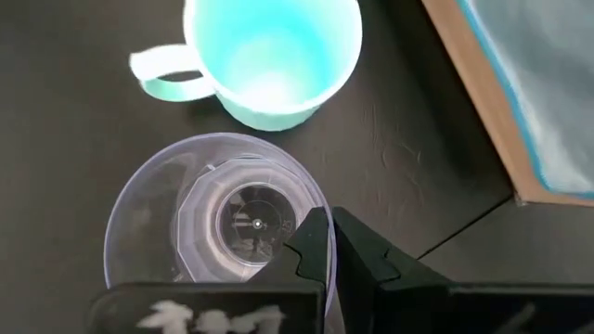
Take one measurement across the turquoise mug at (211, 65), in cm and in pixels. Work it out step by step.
Real size: about 11.5 cm
Edge pixels: (129, 65), (355, 65)
Size in pixels = 355 - 129 = 226 px
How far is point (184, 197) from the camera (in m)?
0.135
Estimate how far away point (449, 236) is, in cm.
25.7
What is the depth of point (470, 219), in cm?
26.0
